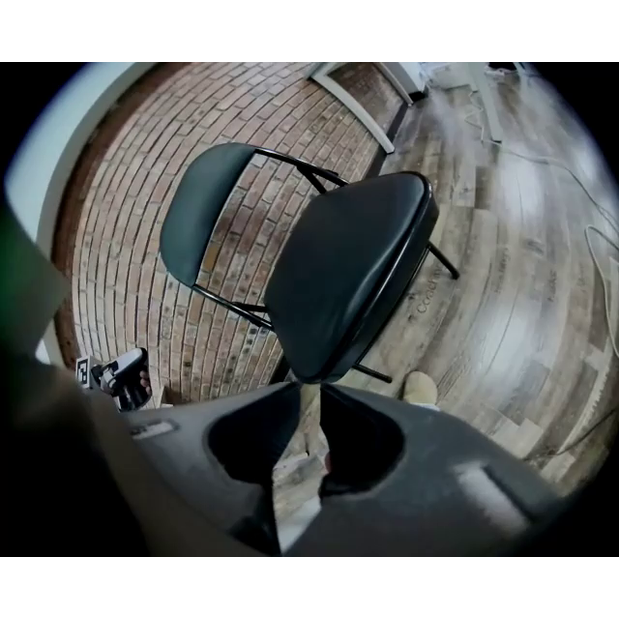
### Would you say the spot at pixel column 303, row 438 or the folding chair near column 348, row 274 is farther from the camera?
the spot at pixel column 303, row 438

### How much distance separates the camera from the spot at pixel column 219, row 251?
51.4 cm

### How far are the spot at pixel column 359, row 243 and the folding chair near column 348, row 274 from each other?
5.0 cm

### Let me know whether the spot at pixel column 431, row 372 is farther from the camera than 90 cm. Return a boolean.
false

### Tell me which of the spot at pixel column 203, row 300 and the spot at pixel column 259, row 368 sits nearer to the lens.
the spot at pixel column 203, row 300

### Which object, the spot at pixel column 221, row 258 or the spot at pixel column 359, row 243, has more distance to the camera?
the spot at pixel column 221, row 258

